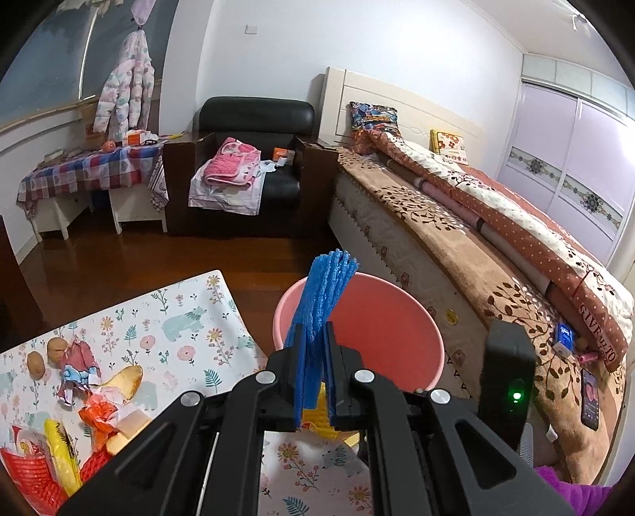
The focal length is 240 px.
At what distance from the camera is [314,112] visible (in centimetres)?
150.0

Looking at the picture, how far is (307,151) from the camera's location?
1.105 metres

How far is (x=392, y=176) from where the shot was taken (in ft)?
3.563

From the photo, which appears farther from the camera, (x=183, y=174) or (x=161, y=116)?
(x=161, y=116)

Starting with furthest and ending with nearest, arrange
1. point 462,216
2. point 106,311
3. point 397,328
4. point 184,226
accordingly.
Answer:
1. point 184,226
2. point 462,216
3. point 397,328
4. point 106,311

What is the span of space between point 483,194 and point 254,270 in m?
1.030

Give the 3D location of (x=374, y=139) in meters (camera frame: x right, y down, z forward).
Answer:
(0.365, -0.801, 1.328)

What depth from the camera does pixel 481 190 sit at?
69.5cm

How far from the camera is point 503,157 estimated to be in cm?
197.1

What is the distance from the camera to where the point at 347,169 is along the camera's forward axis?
44.74 inches

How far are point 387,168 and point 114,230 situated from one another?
1.753 m

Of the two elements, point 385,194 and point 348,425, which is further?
point 385,194

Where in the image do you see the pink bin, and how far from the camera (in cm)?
(359, 329), 41.6 cm

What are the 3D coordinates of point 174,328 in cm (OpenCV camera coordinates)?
(-18.4, 7.6, 27.5)

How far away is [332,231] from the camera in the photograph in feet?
4.685

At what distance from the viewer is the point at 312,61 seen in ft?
4.357

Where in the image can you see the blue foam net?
(322, 301)

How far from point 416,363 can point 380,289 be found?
0.129 m

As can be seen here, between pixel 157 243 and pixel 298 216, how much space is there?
2.709 ft
